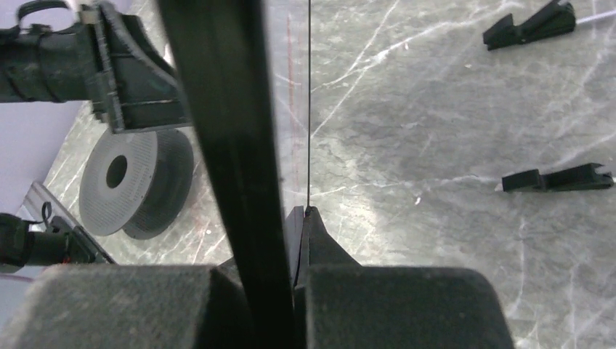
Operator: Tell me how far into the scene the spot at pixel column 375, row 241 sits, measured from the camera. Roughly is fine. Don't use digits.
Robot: thirty-three centimetres
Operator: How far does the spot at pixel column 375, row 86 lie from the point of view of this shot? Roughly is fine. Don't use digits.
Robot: thirty-eight centimetres
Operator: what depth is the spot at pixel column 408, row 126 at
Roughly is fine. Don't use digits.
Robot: thirty-five centimetres
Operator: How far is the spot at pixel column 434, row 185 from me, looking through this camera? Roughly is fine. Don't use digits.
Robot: thirty-two centimetres
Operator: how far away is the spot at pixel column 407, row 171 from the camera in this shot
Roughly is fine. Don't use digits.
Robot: thirty-three centimetres
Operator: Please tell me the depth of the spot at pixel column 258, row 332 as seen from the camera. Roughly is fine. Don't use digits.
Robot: six centimetres
